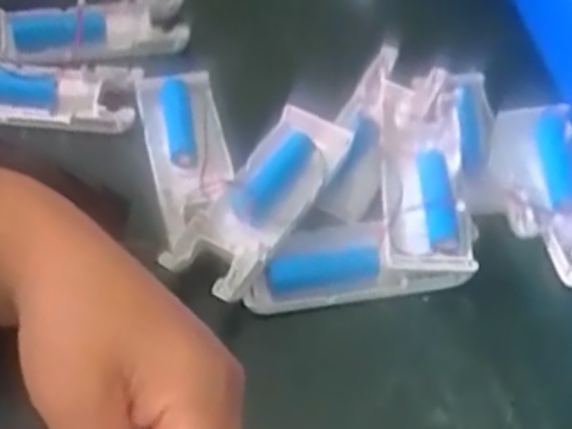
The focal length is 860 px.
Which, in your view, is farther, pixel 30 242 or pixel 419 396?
pixel 419 396

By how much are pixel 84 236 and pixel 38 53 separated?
0.196m

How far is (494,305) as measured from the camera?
395mm

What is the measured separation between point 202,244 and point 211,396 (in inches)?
4.63

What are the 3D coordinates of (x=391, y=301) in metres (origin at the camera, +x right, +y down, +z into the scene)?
(0.049, 0.041, 0.398)

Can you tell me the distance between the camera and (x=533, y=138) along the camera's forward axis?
1.449ft

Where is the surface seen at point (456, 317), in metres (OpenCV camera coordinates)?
(0.078, 0.047, 0.394)

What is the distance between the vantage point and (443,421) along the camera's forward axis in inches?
13.99

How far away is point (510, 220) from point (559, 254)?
2.9 cm

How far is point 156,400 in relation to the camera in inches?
10.66

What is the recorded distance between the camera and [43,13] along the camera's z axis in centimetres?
48.9

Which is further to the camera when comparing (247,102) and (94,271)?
(247,102)

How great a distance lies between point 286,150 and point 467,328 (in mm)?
119

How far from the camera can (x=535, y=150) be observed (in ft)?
1.438

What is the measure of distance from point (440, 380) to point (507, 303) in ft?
0.186

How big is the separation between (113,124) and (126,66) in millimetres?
39

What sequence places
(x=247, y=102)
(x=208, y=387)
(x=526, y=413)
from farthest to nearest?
(x=247, y=102) > (x=526, y=413) > (x=208, y=387)

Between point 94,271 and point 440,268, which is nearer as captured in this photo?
point 94,271

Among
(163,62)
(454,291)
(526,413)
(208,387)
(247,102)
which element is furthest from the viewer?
(247,102)

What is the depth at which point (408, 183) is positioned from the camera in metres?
0.403

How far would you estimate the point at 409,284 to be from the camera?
38.5 cm

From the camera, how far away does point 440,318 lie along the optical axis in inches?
15.48

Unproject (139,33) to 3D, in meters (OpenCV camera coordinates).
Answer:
(-0.081, -0.100, 0.477)
